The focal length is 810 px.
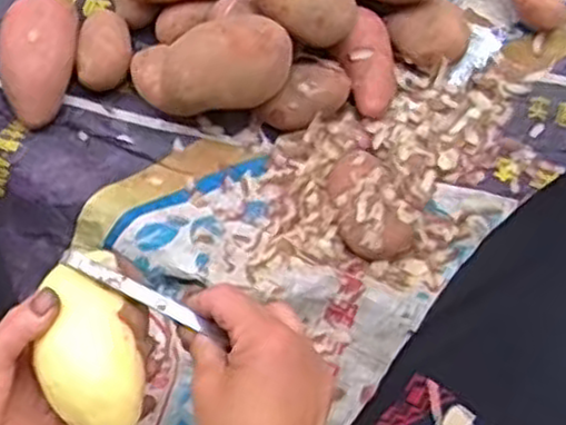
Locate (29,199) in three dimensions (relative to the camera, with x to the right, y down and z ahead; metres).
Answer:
(-0.255, -0.013, 0.804)

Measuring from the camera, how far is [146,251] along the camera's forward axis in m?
0.78

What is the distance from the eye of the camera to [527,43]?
85.6cm

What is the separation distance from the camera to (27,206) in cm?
80.4

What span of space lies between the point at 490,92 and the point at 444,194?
4.73 inches

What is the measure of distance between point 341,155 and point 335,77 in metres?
0.08

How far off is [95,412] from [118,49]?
0.46 meters

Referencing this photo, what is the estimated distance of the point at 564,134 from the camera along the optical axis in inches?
33.03

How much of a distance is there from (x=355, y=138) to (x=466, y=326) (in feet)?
1.20

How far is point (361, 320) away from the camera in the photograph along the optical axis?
0.78 metres

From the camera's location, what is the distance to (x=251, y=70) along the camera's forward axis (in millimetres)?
748

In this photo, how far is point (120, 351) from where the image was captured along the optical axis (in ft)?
1.51

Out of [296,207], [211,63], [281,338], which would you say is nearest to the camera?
[281,338]

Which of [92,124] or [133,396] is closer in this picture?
[133,396]

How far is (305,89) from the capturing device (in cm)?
80.0

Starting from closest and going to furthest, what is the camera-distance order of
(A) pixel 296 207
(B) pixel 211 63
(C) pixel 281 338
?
(C) pixel 281 338
(B) pixel 211 63
(A) pixel 296 207

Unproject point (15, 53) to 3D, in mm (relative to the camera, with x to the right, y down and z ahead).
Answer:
(-269, -159, 799)

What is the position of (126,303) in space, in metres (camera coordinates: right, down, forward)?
(-0.093, 0.054, 0.477)

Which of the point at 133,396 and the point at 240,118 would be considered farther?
the point at 240,118

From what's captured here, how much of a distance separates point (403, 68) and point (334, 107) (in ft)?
0.28

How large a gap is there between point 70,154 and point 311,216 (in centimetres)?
25.4

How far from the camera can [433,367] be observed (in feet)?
1.60

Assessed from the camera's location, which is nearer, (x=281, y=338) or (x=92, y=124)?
(x=281, y=338)
